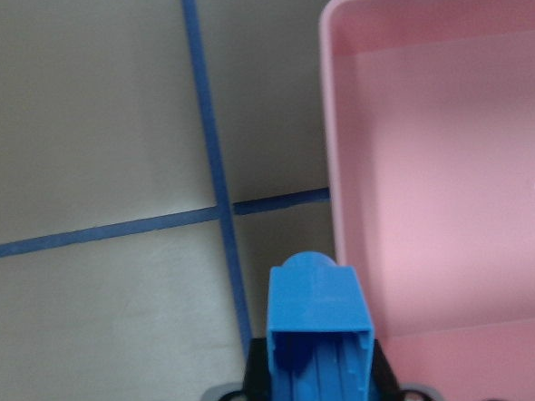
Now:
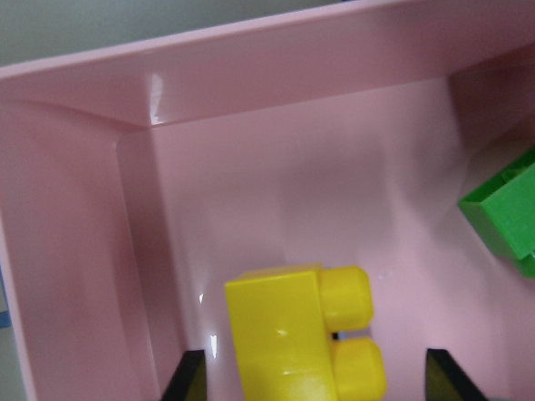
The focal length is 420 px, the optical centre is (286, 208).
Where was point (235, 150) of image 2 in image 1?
[413, 75]
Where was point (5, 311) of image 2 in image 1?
[209, 203]
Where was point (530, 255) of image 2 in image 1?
out of view
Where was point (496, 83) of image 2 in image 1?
out of view
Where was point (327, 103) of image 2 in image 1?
[492, 39]
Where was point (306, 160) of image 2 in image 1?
[471, 86]
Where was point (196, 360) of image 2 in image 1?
on the gripper
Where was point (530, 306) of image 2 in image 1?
out of view
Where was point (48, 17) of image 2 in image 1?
out of view
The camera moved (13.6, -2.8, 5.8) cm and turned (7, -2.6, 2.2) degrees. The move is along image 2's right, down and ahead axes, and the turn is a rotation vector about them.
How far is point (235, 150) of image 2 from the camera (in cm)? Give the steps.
In image 1: (413, 75)
Lens distortion: small
Corrected for the turn = (413, 75) rotated by (-7, 2.6, -2.2) degrees = (426, 123)
Parallax in x = 426 - 235 = 191 px
Pixels from centre = 426 - 286 = 140 px
Depth = (focal length * move right - pixels from centre * move ahead) / parallax = (420 * 13.6 - 140 * 5.8) / 191 = (5712 - 812) / 191 = 4900 / 191 = 25.7 cm
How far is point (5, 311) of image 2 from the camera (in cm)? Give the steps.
In image 1: (209, 203)
Lens distortion: small
Corrected for the turn = (209, 203) rotated by (-7, 2.6, -2.2) degrees = (229, 257)
Parallax in x = 229 - 5 = 224 px
Pixels from centre = 229 - 286 = -57 px
Depth = (focal length * move right - pixels from centre * move ahead) / parallax = (420 * 13.6 - (-57) * 5.8) / 224 = (5712 - (-330.6)) / 224 = 6042.6 / 224 = 27.0 cm
